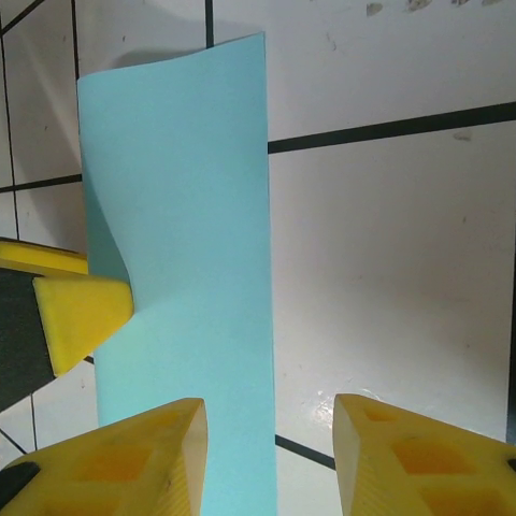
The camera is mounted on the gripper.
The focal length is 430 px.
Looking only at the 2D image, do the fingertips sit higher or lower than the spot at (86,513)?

The fingertips are higher in the 2D image.

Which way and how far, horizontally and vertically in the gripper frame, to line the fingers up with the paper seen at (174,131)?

In the tool frame, pointing the fingers straight at the paper seen at (174,131) calls for a shift of 3.6 centimeters left and 4.4 centimeters up.

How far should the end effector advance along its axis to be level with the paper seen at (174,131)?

The forward offset of the paper seen at (174,131) from the gripper's fingertips along the gripper's axis is 10.5 centimeters.

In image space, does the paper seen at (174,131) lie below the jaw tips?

No.

